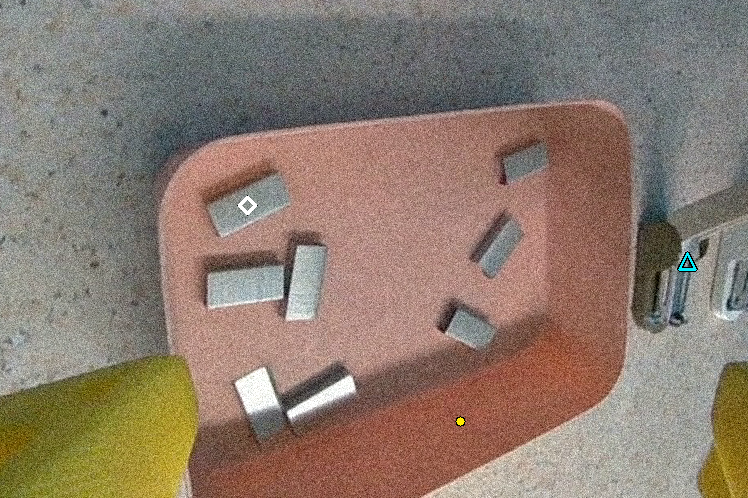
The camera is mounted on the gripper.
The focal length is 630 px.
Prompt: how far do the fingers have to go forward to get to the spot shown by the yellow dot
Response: About 11.0 cm along the axis.

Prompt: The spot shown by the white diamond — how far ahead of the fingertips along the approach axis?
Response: Something like 10.8 cm.

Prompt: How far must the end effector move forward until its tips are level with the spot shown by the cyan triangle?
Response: Something like 20.7 cm.

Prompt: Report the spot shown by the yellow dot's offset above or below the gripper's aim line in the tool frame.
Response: Around 13.5 cm down, I think.

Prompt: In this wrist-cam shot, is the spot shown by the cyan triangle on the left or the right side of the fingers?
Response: Should be right.

